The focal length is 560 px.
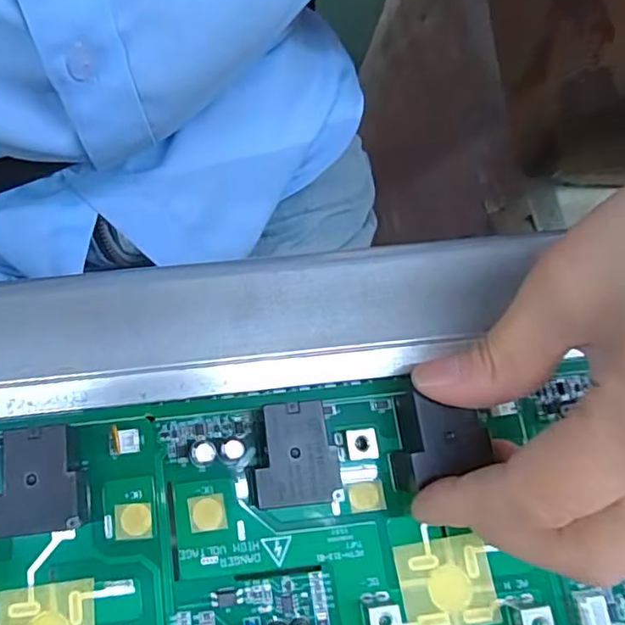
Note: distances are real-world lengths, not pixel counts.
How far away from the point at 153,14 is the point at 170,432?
5.66 inches

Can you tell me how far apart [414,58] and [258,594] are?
700 millimetres

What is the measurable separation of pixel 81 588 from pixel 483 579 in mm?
133

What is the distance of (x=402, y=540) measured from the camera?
19.8 centimetres

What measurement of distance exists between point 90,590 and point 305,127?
282 mm

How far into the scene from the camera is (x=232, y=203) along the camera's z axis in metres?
0.32

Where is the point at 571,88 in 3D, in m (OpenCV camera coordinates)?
(0.188, -0.166, 0.455)

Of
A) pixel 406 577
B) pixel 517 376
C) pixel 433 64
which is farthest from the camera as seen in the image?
pixel 433 64

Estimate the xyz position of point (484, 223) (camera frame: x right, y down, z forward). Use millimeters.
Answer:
(180, -96, 646)

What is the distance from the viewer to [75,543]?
17.6 centimetres

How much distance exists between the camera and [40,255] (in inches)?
10.80

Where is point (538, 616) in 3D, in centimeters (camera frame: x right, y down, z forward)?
(6.9, 9.6, 19.1)

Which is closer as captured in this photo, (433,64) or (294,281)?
(294,281)

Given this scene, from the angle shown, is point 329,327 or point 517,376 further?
point 329,327

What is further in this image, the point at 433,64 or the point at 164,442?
the point at 433,64

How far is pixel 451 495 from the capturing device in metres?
0.17

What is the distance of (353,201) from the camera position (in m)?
0.40

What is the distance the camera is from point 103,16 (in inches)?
7.25

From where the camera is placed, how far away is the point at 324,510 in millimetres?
194

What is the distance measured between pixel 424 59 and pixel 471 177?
0.568ft

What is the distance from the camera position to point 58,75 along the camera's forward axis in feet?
0.62

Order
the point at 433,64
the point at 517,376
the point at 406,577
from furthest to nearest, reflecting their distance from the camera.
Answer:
the point at 433,64 > the point at 406,577 > the point at 517,376

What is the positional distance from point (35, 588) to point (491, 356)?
0.16 m
